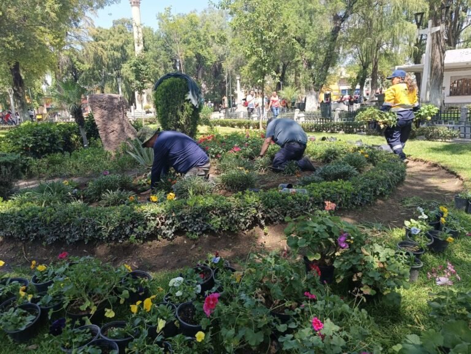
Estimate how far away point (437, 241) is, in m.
3.51
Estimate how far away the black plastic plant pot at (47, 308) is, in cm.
276.4
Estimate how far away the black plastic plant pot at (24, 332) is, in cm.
262.7
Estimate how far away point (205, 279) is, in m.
2.98
